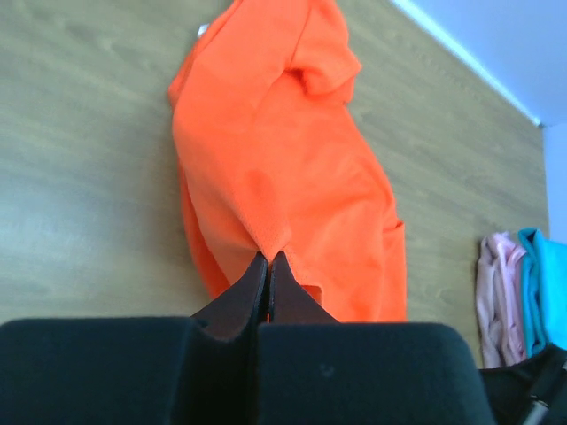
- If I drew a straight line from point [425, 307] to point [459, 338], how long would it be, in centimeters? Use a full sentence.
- Measured point to point, point [425, 307] and point [459, 338] are 48.3 centimeters apart.
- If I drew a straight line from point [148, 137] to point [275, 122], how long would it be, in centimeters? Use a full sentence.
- Measured point to point, point [148, 137] and point [275, 122] are 13.3 centimeters apart.
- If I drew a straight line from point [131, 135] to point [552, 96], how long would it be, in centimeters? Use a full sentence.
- Measured point to point, point [131, 135] and point [552, 96] are 85.2 centimeters apart.
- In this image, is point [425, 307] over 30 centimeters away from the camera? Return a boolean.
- True
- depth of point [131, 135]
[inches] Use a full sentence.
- Seen from the camera, point [131, 135] lies at a depth of 11.8 inches.
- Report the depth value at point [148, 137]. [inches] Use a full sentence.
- Looking through the camera, point [148, 137] is about 12.1 inches away.
